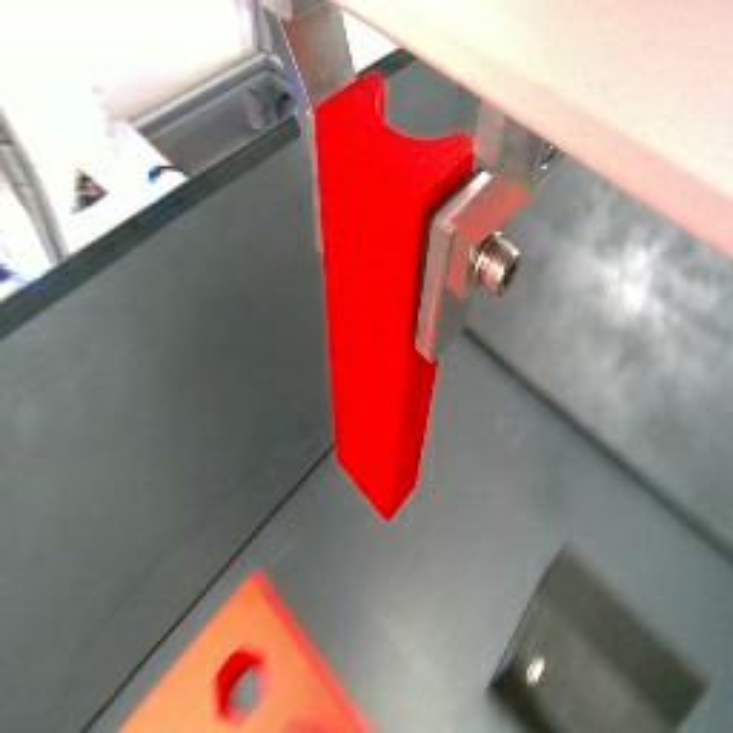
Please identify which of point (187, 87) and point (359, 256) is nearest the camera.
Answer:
Point (359, 256).
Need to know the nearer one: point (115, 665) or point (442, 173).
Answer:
Point (442, 173).
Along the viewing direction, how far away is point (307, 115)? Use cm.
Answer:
13.1 cm.
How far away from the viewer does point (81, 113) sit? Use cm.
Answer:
42.6 cm.
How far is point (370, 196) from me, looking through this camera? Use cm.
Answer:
12.7 cm.
